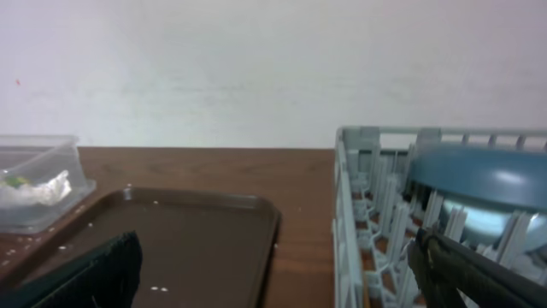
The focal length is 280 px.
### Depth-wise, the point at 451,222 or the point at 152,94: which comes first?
The point at 451,222 is closer.

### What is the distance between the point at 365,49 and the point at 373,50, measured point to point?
Close to 1.4 cm.

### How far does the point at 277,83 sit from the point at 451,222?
Roughly 40.7 cm.

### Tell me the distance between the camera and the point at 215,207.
I'd say 44.3 cm.

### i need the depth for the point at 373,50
Estimated at 52.9 cm.

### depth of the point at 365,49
53.0 cm from the camera.

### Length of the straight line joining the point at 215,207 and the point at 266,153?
Around 21.1 cm.

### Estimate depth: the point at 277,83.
About 57.8 cm from the camera.

